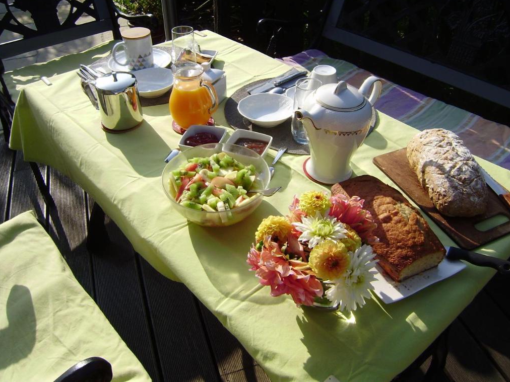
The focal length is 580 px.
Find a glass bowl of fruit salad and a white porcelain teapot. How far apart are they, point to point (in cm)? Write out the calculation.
Glass bowl of fruit salad: at (215, 182), depth ≈ 120.9 cm
White porcelain teapot: at (336, 126), depth ≈ 122.6 cm
Offset in the image plane ≈ 28.2 cm
Depth offset = 122.6 - 120.9 = 1.7 cm
Total distance = sqrt(offset in the image plane^2 + depth offset^2) = sqrt(28.2^2 + 1.7^2) = 28.3 cm
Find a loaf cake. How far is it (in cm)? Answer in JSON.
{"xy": [394, 228], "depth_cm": 111.2}
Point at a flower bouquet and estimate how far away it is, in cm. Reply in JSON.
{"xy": [316, 251], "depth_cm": 95.0}
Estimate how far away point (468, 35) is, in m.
2.121
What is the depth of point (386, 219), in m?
1.128
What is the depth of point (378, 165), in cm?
137.8
